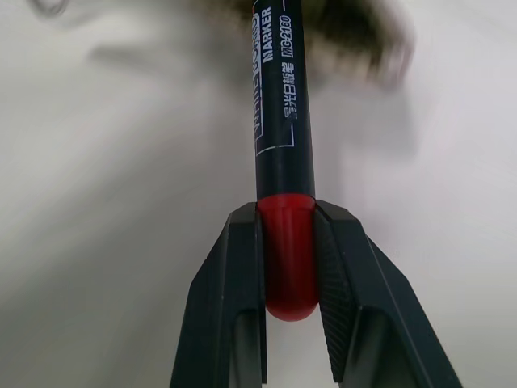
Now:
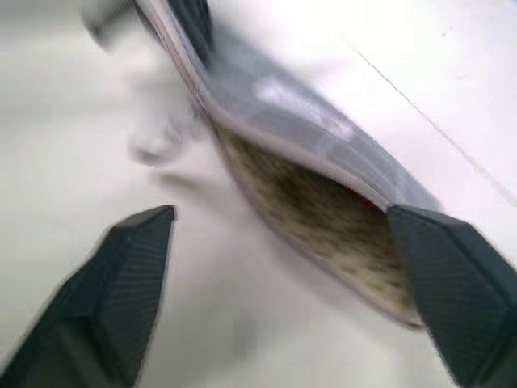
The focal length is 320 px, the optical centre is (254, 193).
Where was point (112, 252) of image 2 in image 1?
on the gripper
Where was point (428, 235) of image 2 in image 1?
on the gripper
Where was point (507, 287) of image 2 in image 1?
on the gripper
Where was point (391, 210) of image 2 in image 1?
on the gripper
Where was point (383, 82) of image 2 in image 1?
out of view
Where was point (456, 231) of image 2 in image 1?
on the gripper
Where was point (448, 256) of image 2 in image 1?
on the gripper
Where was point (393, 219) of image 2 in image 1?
on the gripper
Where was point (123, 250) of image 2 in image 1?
on the gripper
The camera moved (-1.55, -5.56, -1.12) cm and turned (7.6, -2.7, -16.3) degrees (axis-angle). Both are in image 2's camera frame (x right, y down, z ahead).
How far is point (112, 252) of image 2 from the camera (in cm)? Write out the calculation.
Same point in image 1: it moves with the camera, so can't triangulate
Depth by eye ≈ 6.7 cm
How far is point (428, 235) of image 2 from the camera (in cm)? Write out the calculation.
Same point in image 1: it moves with the camera, so can't triangulate
Depth by eye ≈ 7.9 cm
